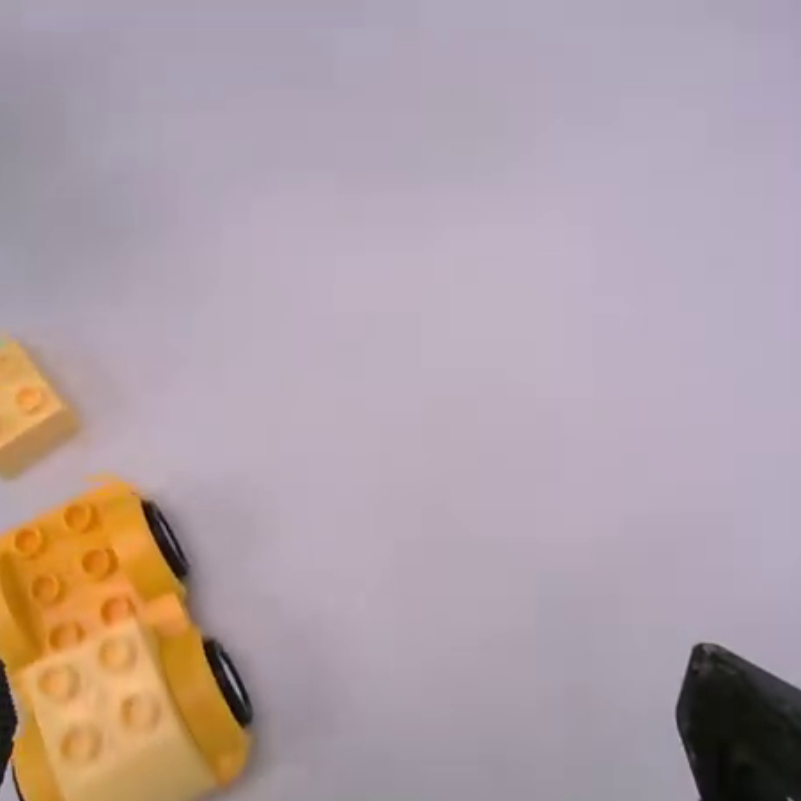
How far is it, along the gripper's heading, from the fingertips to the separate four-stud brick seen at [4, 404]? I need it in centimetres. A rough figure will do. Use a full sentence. The remaining forward travel before the fingers are even with the separate four-stud brick seen at [4, 404] is 14 cm.
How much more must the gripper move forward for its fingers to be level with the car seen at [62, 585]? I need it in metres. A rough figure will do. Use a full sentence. Along the gripper's pointing direction, the car seen at [62, 585] lies ahead of the fingertips by 0.09 m.
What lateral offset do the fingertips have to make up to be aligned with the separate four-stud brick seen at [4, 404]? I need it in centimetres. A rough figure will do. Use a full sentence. In the left-right direction, the separate four-stud brick seen at [4, 404] is displaced from the claw by 11 cm left.
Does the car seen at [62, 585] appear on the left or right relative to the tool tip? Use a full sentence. For alignment with the car seen at [62, 585], the direction of travel is left.
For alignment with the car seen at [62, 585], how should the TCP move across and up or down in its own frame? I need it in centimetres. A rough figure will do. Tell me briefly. It's 8 cm left and 6 cm down.
